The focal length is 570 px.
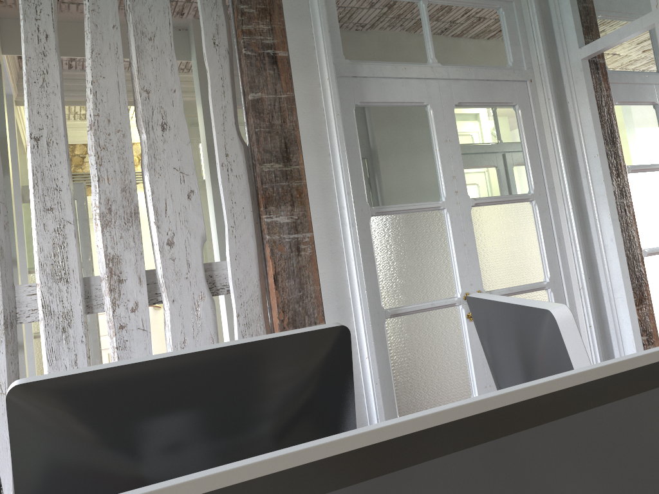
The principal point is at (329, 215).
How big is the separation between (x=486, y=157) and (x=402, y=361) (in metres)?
1.00

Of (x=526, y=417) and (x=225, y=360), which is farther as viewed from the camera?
(x=225, y=360)

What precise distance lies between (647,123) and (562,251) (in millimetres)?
1025

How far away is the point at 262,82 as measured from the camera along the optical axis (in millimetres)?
2126

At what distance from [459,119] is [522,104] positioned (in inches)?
15.0

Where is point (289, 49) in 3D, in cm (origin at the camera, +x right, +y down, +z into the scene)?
(-15, -64, 219)

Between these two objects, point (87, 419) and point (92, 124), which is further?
point (92, 124)

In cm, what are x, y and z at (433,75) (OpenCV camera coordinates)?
(46, -61, 250)

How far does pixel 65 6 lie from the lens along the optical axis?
10.5 feet

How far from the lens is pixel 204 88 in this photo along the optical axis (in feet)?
11.7

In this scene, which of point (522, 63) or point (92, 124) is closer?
point (92, 124)

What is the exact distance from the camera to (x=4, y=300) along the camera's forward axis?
172cm

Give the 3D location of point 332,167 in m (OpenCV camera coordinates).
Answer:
(0.01, -0.18, 2.19)

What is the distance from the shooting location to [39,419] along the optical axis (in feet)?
2.35

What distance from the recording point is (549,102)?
2.71 metres

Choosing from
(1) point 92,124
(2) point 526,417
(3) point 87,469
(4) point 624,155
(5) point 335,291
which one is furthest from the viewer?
(4) point 624,155

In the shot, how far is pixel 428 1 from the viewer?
2.59 m

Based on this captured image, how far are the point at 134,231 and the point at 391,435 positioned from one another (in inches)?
69.1

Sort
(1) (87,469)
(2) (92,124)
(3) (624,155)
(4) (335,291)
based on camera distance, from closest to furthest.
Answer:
(1) (87,469) → (2) (92,124) → (4) (335,291) → (3) (624,155)

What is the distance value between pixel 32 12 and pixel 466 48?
1793mm

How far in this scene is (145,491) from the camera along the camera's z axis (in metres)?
0.24

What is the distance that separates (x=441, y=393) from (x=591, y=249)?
3.41 feet

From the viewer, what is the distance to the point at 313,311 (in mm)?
2072
